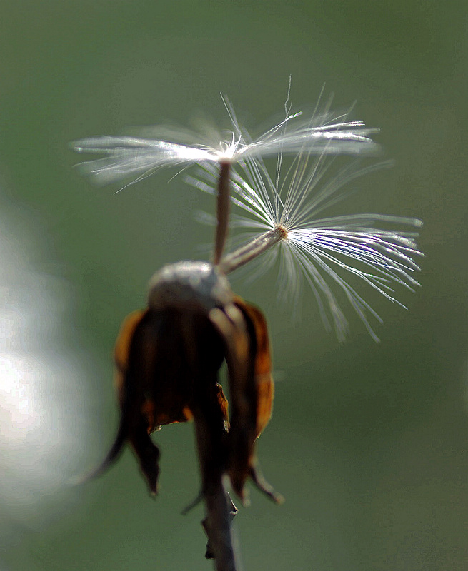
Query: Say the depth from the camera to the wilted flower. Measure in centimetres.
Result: 3.1 cm.
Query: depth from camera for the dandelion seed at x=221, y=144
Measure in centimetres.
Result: 4.1 cm.
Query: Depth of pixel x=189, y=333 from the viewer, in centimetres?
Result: 3.1 cm.
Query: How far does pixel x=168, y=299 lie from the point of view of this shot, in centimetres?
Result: 3.1 cm.
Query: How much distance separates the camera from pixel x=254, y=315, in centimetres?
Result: 3.1 cm.
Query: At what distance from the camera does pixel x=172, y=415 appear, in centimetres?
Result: 3.3 cm.
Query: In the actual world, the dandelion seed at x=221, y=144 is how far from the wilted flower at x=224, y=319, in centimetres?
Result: 1.3 cm.
